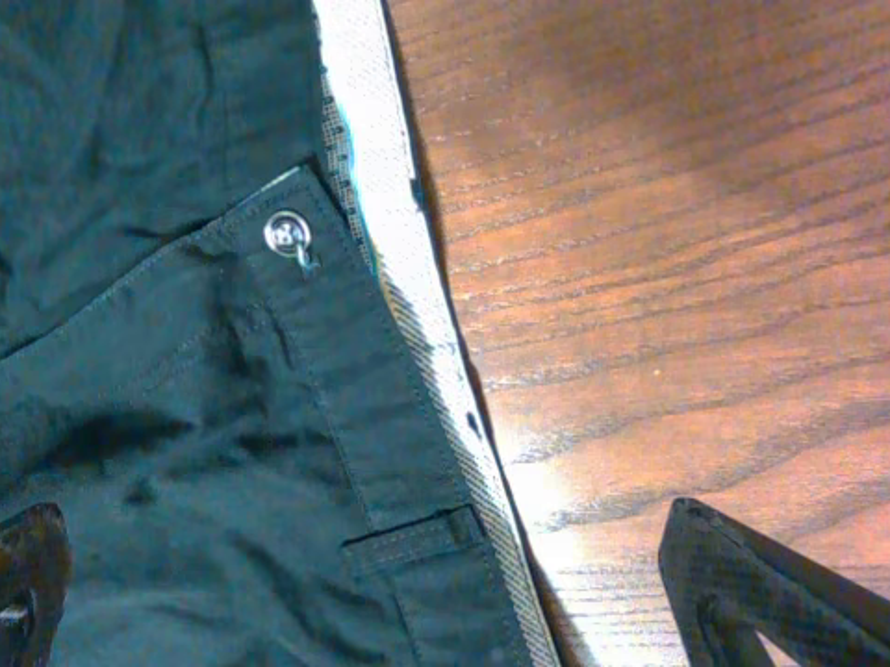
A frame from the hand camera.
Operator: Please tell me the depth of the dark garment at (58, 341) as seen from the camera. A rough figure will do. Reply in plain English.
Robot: Close to 24 cm.
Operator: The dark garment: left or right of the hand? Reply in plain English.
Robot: Left for the dark garment.
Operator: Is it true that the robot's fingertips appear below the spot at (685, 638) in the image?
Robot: No.
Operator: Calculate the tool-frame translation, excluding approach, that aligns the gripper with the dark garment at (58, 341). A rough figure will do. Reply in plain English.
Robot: The gripper should go 12 cm to the left and 3 cm down.
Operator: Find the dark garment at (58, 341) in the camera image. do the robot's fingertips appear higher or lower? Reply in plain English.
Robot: The robot's fingertips are lower in the camera image.
